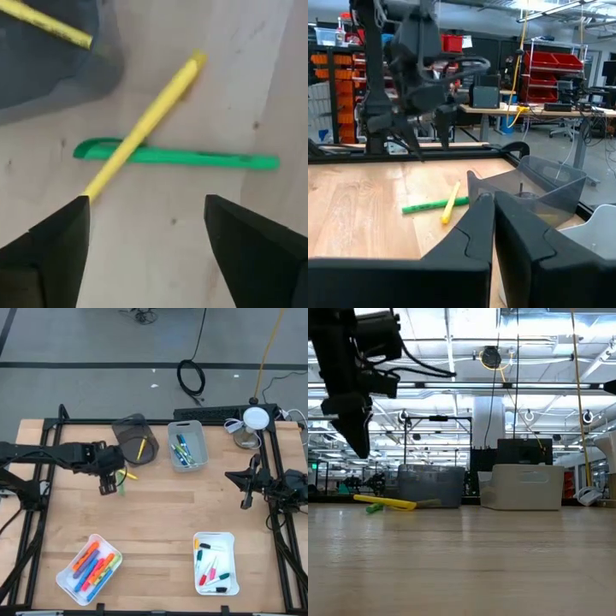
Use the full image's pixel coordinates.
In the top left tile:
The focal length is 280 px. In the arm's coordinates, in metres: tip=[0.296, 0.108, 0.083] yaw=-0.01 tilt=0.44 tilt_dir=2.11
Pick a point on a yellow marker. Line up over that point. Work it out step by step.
Yellow marker: at (142, 128)
Where the gripper would land: (165, 185)
Gap right in the picture ~ -0.015 m
Gap up in the picture ~ 0.041 m
Picture right, in the arm's axes = (cos(yaw), sin(yaw)) = (cos(-0.01), sin(-0.01)) = (1.000, -0.010)
Picture up, in the arm's axes = (-sin(yaw), cos(yaw)) = (0.010, 1.000)
Move = gap right * picture right + gap up * picture up = -0.015 * (1.000, -0.010) + 0.041 * (0.010, 1.000) = (-0.015, 0.041) m
Goal = tip + move = (0.296, 0.108) + (-0.015, 0.041) = (0.281, 0.149) m
Length of the move = sqrt((-0.015)**2 + 0.041**2) = 0.044 m
Already lined up (within 0.02 m)? 0.044 >= 0.02, so no
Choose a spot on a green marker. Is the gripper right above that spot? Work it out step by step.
Green marker: at (203, 158)
Where the gripper would land: (165, 185)
Gap right in the picture ~ 0.026 m
Gap up in the picture ~ 0.020 m
Picture right, in the arm's axes = (cos(yaw), sin(yaw)) = (cos(-0.01), sin(-0.01)) = (1.000, -0.010)
Picture up, in the arm's axes = (-sin(yaw), cos(yaw)) = (0.010, 1.000)
Move = gap right * picture right + gap up * picture up = 0.026 * (1.000, -0.010) + 0.020 * (0.010, 1.000) = (0.026, 0.020) m
Goal = tip + move = (0.296, 0.108) + (0.026, 0.020) = (0.322, 0.128) m
Length of the move = sqrt(0.026**2 + 0.020**2) = 0.033 m
Lined up (within 0.02 m)? 0.033 >= 0.02, so no
